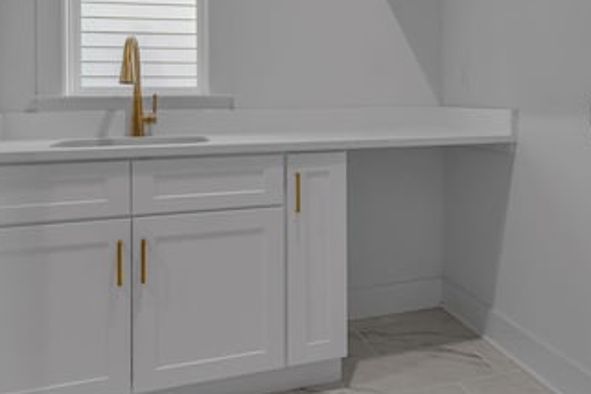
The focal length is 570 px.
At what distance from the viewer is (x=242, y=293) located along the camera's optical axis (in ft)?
6.44

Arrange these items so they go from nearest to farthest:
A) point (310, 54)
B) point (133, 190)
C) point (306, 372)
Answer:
point (133, 190) → point (306, 372) → point (310, 54)

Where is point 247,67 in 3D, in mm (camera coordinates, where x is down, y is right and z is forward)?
(-573, -207, 2459)

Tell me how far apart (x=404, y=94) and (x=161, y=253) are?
1426 mm

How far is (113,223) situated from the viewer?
1.80 metres

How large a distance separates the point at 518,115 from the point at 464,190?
0.56 meters

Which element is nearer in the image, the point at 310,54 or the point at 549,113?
the point at 549,113

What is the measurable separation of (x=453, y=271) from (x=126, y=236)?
163cm

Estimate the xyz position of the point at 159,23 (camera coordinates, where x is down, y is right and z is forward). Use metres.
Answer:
(-0.74, -0.57, 2.38)

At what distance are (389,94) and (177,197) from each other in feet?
4.12

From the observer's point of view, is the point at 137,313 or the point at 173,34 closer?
the point at 137,313

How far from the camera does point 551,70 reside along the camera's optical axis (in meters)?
1.96

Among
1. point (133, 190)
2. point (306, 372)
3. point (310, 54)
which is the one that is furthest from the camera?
point (310, 54)

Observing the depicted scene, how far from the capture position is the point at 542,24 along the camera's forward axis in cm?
198

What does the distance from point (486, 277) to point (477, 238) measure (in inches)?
6.9

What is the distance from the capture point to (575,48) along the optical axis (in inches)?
71.8

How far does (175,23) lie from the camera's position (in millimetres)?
2398

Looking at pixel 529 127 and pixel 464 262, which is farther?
pixel 464 262

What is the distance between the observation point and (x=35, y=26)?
2.18 metres

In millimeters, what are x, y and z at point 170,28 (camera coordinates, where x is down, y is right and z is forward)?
(-722, -530, 2393)

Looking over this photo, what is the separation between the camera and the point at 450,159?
2769 mm

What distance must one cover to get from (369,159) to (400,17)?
0.70 m

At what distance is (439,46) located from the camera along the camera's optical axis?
8.90ft
